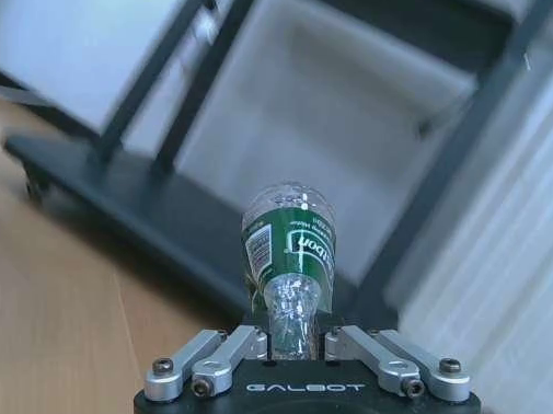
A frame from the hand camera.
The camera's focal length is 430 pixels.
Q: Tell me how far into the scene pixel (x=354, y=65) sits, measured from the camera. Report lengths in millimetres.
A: around 960 mm
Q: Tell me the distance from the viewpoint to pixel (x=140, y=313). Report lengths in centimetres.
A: around 55 cm
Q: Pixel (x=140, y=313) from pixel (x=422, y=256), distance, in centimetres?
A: around 61 cm
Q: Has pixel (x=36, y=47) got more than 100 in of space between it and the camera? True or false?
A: false
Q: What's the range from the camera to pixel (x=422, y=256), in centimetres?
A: around 91 cm
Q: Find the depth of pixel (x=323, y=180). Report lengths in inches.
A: around 39 in
